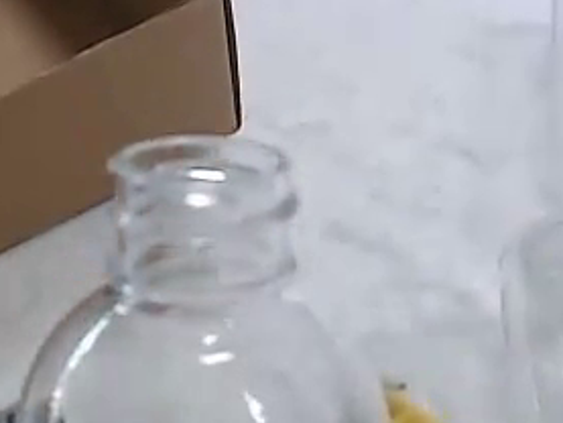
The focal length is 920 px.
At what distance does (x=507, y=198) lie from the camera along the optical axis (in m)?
0.260

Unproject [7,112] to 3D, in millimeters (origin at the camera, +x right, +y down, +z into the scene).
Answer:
(-71, -26, 232)

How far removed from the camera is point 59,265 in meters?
0.249

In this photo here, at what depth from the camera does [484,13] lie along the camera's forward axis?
1.030ft

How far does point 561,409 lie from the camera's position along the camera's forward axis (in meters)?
0.219

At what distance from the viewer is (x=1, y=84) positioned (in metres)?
0.300

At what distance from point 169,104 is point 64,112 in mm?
32

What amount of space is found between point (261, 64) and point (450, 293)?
0.344ft

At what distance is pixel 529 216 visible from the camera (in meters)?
0.256

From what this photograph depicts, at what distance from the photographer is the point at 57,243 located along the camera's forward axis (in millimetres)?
255

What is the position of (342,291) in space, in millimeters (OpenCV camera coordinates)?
(16, 21, 240)

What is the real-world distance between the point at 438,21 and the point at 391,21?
0.048 feet

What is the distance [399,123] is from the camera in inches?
11.08

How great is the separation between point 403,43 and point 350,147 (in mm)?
50

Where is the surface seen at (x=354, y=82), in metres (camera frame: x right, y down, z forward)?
(0.022, -0.040, 0.294)

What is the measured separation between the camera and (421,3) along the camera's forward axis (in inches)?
12.55
